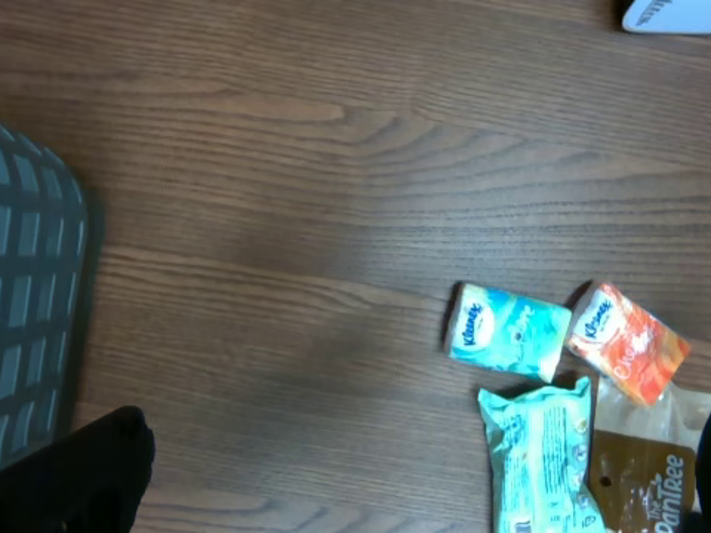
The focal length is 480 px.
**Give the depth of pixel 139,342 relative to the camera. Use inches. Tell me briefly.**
Pixel 139,342 has a depth from the camera of 13.9 inches.

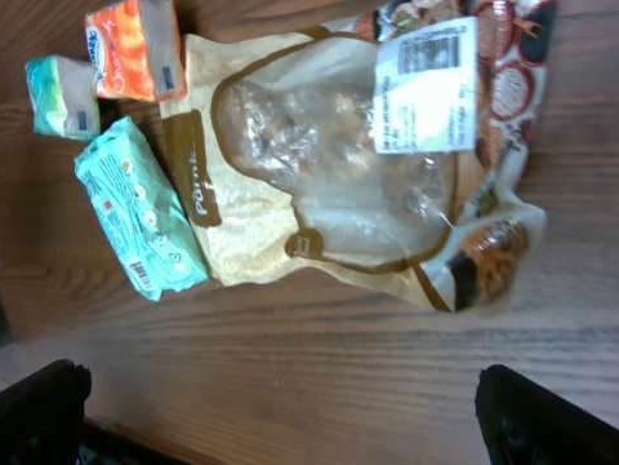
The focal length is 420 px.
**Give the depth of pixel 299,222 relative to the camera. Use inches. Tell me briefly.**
Pixel 299,222 has a depth from the camera of 9.2 inches.

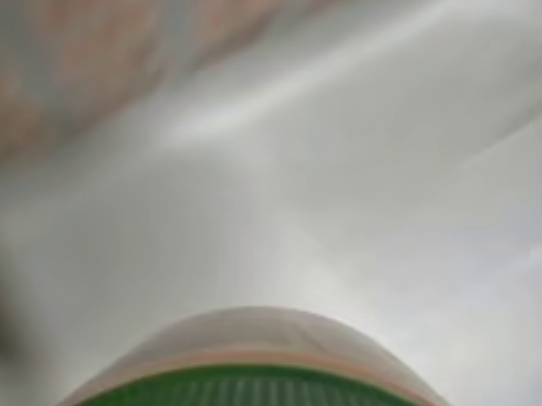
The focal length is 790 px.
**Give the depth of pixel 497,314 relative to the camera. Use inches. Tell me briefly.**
Pixel 497,314 has a depth from the camera of 10.3 inches.

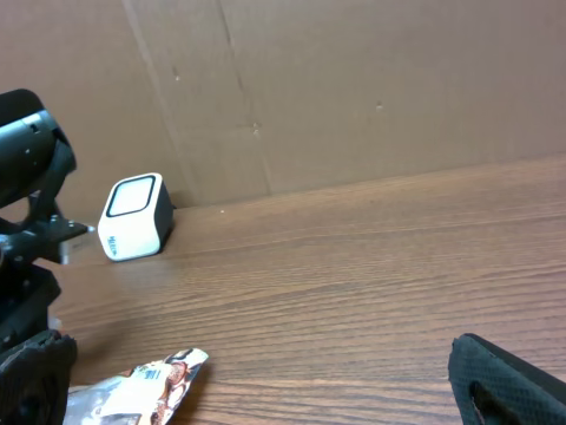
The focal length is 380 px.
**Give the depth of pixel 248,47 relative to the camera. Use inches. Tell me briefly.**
Pixel 248,47 has a depth from the camera of 21.8 inches.

